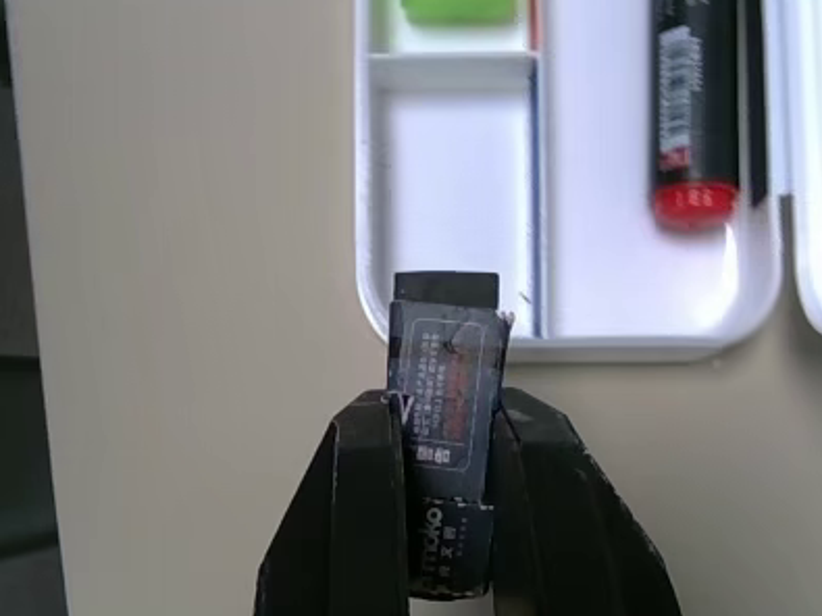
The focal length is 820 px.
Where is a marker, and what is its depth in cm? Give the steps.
Location: (696, 117)
Edges: (654, 52), (735, 52)
Apparent size = 735 − 654 = 81 px
True size ≈ 1.6 cm
Distance = focal length × true size / apparent size = 820 × 1.6 / 81 = 16.2 cm
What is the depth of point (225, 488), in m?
0.179
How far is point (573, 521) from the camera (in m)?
0.089
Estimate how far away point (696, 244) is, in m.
0.172
